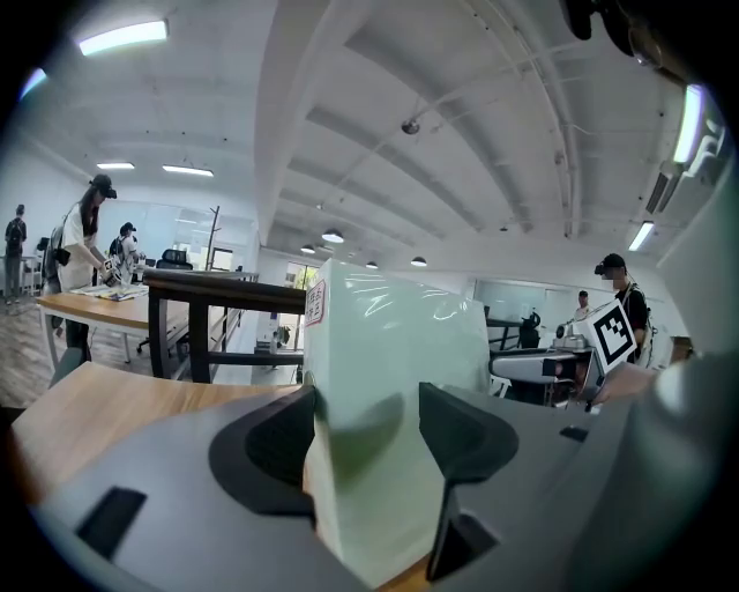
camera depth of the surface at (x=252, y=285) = 1.5 feet
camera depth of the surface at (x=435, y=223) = 18.7 feet
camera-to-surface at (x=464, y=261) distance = 19.1 feet
